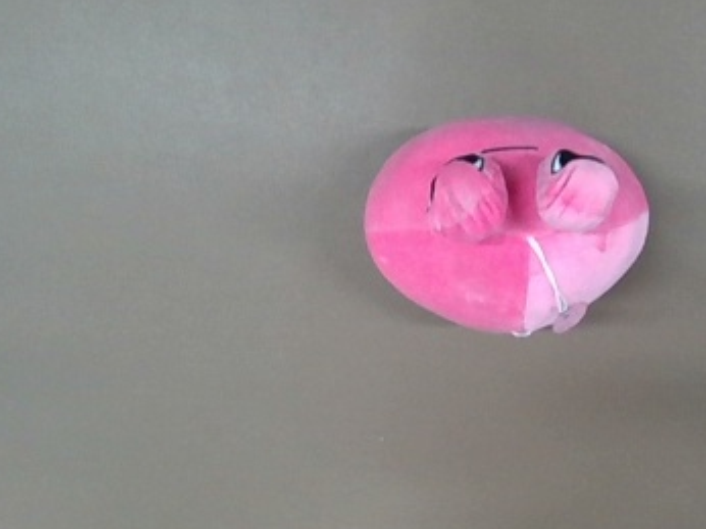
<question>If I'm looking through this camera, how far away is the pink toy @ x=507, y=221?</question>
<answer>18.4 inches</answer>
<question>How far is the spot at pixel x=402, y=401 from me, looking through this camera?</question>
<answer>25.4 inches</answer>
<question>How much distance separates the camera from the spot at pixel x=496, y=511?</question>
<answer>25.3 inches</answer>
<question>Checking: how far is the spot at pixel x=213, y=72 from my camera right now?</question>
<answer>25.0 inches</answer>
